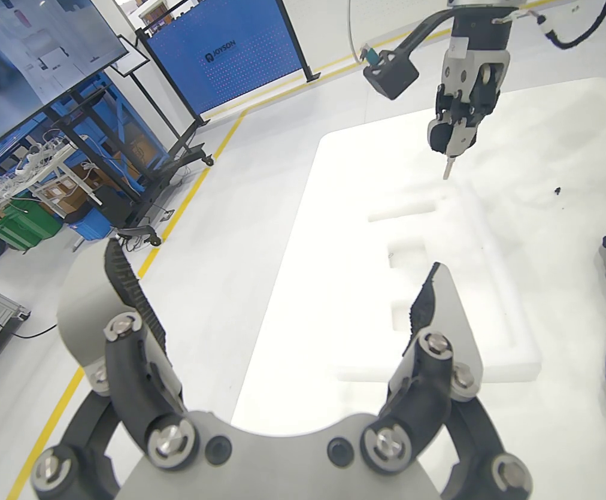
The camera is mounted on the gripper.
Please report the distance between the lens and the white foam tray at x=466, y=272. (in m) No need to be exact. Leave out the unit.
0.3

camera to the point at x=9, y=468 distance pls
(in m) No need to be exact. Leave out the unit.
1.2

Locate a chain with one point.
Chain not visible

